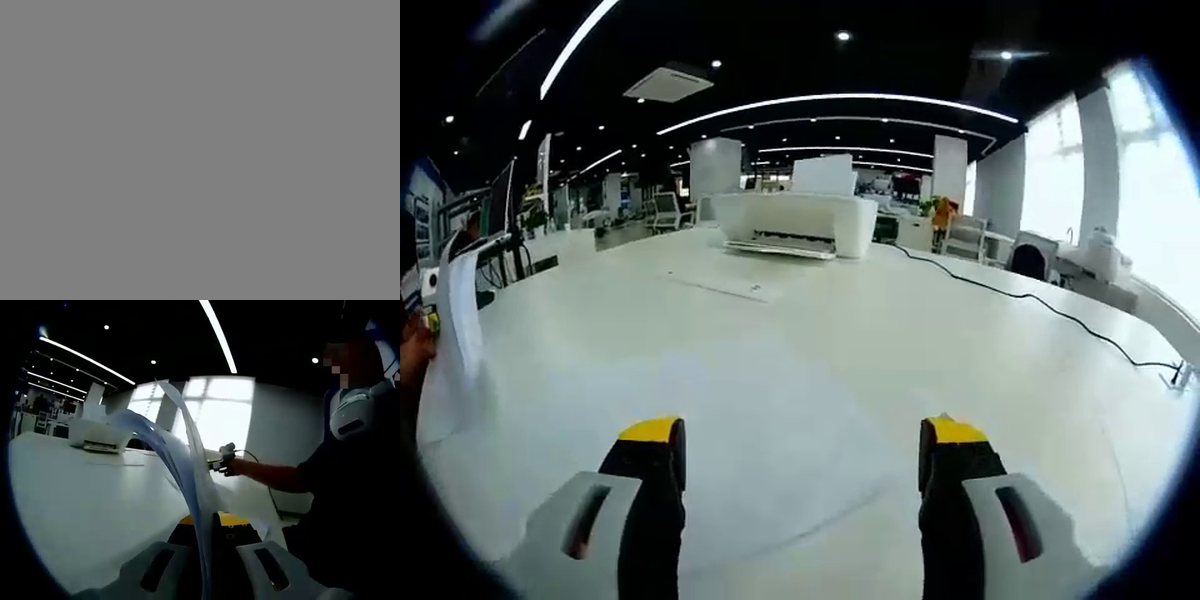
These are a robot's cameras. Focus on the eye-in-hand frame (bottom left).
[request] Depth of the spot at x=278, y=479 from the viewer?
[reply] The camera is 43.2 centimetres from the spot at x=278, y=479.
